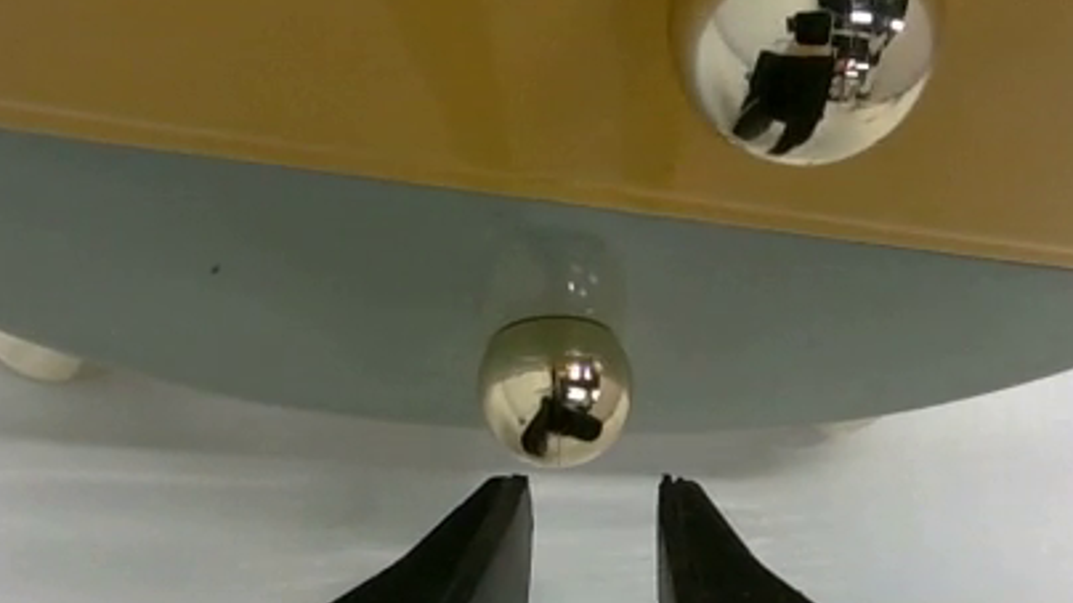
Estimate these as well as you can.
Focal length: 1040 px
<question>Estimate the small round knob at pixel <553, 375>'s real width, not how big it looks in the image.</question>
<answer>2.1cm</answer>
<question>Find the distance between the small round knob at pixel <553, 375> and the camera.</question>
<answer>14.7cm</answer>
